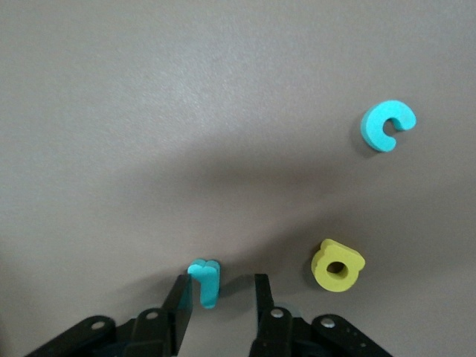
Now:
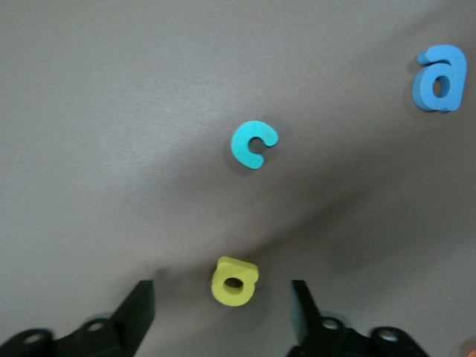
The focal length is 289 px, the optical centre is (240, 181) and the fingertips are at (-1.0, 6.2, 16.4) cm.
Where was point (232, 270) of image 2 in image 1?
[338, 254]
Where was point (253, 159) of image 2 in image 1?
[386, 141]
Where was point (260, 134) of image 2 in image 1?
[398, 116]
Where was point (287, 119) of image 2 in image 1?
[429, 103]
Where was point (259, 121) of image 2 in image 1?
[400, 102]
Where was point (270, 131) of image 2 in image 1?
[409, 113]
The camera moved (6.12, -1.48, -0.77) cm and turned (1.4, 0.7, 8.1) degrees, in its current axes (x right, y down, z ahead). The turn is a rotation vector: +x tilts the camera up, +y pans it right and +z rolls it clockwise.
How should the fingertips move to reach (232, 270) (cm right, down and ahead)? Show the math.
Match in image 1: (338, 254)
Lens distortion: small
With the camera's turn undone = (338, 254) rotated by (-1.4, -0.7, -8.1) degrees = (344, 247)
Disparity in x = 344 - 232 = 112 px
Pixels from centre = 344 - 240 = 104 px
Depth = (focal length × move right - pixels from centre × move ahead) / disparity = (289 × 6.12 - 104 × (-0.77)) / 112 = (1768.68 - (-80.08)) / 112 = 1848.76 / 112 = 16.5 cm
Right of the camera = (x - centre x) × depth / focal length = (232 - 240) × 16.5 / 289 = -0.5 cm
Down from the camera = (y - centre y) × depth / focal length = (270 - 181) × 16.5 / 289 = 5.1 cm
From the fingertips = (right, down, depth) - fingertips = (-0.5, 5.1, 16.5) - (-1.0, 6.2, 16.4) = (0.5, -1.1, 0.1) cm
Between the fingers? maybe
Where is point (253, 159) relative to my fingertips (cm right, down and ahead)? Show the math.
Match in image 1: (386, 141)
Lens distortion: small
With the camera's turn undone = (386, 141) rotated by (-1.4, -0.7, -8.1) degrees = (375, 129)
Disparity in x = 375 - 253 = 122 px
Pixels from centre = 375 - 240 = 135 px
Depth = (focal length × move right - pixels from centre × move ahead) / disparity = (289 × 6.12 - 135 × (-0.77)) / 122 = (1768.68 - (-103.95)) / 122 = 1872.63 / 122 = 15.3 cm
Right of the camera = (x - centre x) × depth / focal length = (253 - 240) × 15.3 / 289 = 0.7 cm
Down from the camera = (y - centre y) × depth / focal length = (159 - 181) × 15.3 / 289 = -1.2 cm
From the fingertips = (right, down, depth) - fingertips = (0.7, -1.2, 15.3) - (-1.0, 6.2, 16.4) = (1.7, -7.4, -1.1) cm
Between the fingers? no
